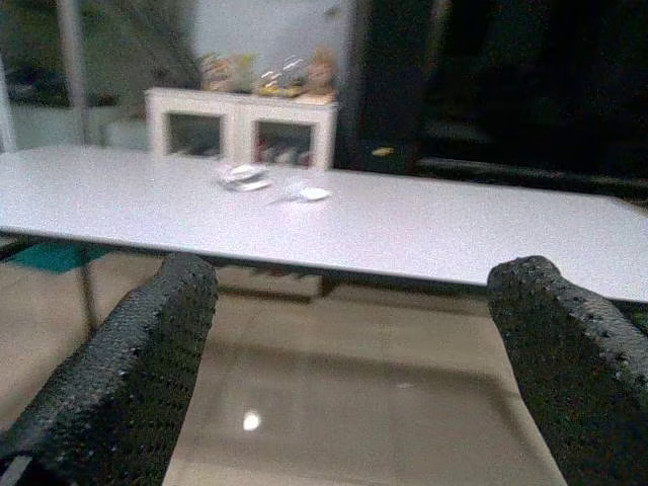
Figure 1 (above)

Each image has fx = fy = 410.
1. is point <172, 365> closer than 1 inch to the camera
No.
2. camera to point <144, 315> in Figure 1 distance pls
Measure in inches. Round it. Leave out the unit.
3
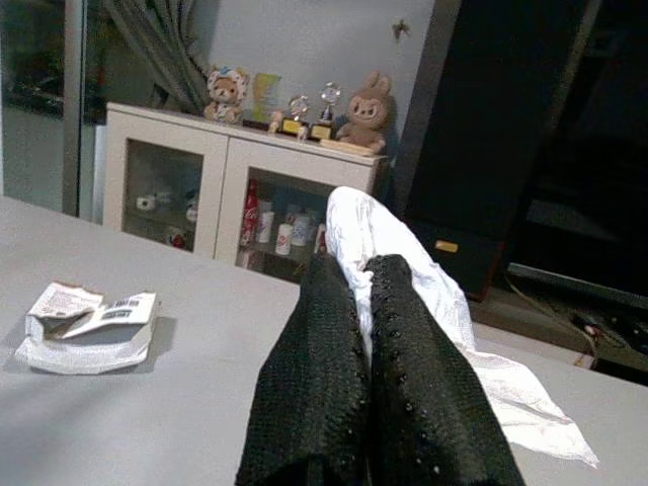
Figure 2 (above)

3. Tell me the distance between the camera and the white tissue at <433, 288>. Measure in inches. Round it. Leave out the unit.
4
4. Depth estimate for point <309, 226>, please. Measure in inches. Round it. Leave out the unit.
41
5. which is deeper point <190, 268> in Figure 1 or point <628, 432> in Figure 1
point <190, 268> in Figure 1
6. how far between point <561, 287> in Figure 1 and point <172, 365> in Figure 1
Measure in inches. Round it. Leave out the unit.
3
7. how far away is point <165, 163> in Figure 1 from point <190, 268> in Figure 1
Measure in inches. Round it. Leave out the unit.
40
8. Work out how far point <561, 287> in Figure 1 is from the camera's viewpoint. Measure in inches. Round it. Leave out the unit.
3
